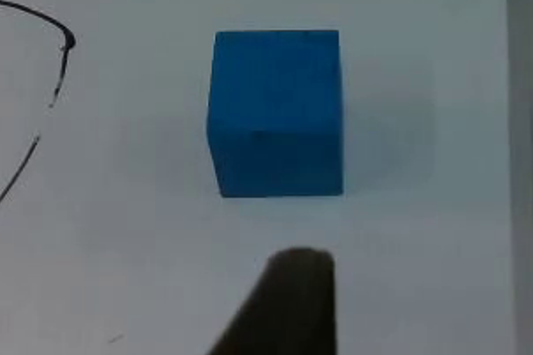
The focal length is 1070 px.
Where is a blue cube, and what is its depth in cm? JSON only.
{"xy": [272, 126], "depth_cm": 39.0}
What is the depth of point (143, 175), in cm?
44.3
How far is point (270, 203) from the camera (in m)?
0.430
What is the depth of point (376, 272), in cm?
40.9
